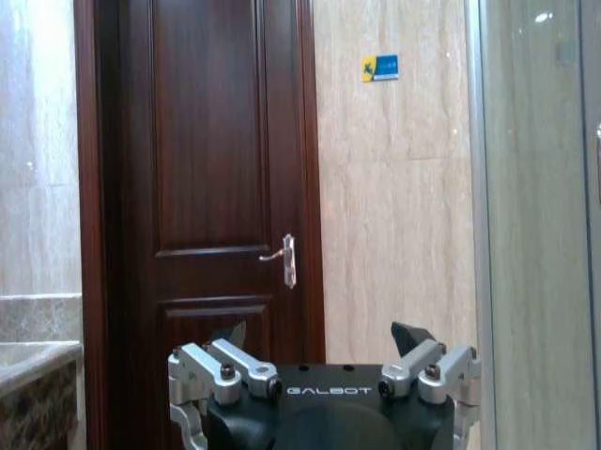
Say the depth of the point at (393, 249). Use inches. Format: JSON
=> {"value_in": 39.6}
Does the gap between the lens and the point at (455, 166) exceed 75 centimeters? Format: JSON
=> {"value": true}
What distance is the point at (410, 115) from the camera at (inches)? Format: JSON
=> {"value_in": 40.0}
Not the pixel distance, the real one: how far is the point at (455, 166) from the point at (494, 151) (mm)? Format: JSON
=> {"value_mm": 119}
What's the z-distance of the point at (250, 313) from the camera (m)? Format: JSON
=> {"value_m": 1.118}
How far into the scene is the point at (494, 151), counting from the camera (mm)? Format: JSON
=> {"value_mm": 976}
